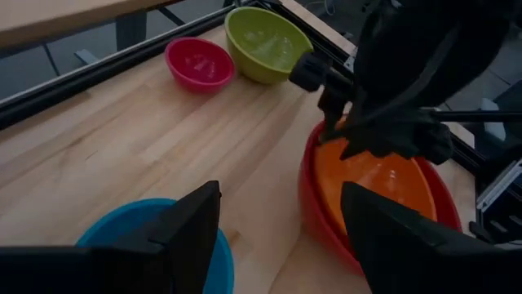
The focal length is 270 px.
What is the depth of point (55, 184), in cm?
31.2
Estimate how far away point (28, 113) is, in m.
0.340
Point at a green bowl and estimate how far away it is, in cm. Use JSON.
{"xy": [267, 42], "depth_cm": 58.3}
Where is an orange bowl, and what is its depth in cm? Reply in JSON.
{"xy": [390, 175], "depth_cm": 44.6}
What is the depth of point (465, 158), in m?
0.662
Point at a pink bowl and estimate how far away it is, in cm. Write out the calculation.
Position in the image: (200, 64)
Edges: (168, 65), (233, 65)
Span in pixels = 233 - 168 = 65 px
Actual span: about 11.2 cm
Distance from the camera = focal length * actual span / span in pixels = 270 * 11.2 / 65 = 46.5 cm
